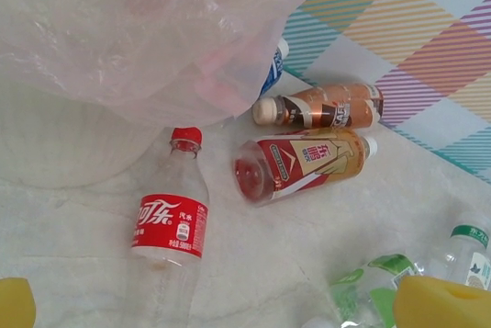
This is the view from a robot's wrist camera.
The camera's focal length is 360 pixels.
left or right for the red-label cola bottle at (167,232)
My answer: left.
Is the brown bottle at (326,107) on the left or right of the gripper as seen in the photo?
Right, no doubt.
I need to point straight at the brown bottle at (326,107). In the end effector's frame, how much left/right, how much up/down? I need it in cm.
In the gripper's own frame, pointing the fingers straight at the brown bottle at (326,107) calls for a shift of 13.9 cm right and 6.0 cm down.
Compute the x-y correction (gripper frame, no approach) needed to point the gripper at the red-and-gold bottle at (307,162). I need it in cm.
To line the gripper up with the red-and-gold bottle at (307,162) in its own frame, it should move 9.9 cm right and 9.1 cm down.
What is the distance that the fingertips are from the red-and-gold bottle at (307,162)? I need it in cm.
That's about 29.4 cm.
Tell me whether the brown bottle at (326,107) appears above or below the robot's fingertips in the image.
In the image, the brown bottle at (326,107) is above the robot's fingertips.
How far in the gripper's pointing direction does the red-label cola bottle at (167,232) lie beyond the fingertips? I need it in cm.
Approx. 16.9 cm.
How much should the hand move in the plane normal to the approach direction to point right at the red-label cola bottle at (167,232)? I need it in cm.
The gripper should go 3.5 cm left and 10.9 cm down.
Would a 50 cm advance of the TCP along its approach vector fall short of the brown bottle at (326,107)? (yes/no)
No
